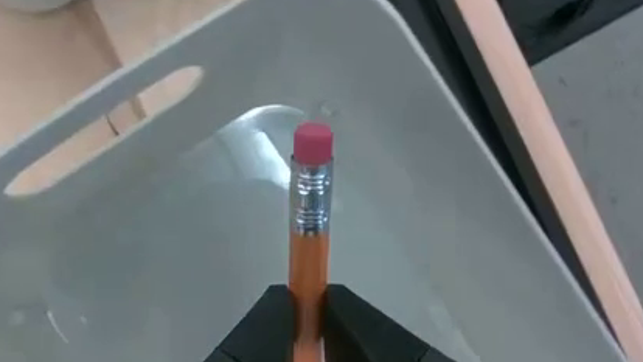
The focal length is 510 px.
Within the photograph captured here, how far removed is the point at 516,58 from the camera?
20.0cm

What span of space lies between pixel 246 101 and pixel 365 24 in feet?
0.236

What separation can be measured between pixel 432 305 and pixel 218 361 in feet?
0.444

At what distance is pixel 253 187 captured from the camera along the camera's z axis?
0.600 ft

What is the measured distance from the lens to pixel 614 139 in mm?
1147

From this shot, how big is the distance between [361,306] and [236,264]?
0.095 m

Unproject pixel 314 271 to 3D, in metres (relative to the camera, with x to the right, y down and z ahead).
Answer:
(-0.002, 0.018, 0.098)

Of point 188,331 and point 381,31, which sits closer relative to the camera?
point 381,31

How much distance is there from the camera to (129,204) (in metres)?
0.177

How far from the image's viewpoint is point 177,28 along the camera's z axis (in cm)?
18.8

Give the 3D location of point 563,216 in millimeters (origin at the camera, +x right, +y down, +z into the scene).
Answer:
(89, 14, 198)

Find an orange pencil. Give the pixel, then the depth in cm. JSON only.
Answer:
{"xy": [306, 269], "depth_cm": 9.8}

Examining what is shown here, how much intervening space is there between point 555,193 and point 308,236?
13.5 cm

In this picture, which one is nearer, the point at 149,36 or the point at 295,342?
the point at 295,342

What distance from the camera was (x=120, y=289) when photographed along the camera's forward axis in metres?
0.174

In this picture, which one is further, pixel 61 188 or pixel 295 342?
pixel 61 188

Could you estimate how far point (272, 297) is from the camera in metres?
0.096

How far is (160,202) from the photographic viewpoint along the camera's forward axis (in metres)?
0.178
